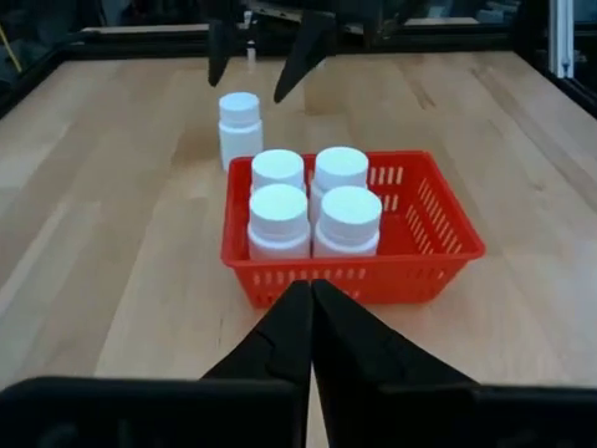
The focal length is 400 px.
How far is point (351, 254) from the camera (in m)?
0.234
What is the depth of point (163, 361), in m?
0.239
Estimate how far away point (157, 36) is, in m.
0.639
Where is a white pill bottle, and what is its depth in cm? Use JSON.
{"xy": [240, 130], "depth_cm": 34.7}
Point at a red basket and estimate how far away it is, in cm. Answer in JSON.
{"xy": [432, 242], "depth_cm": 27.8}
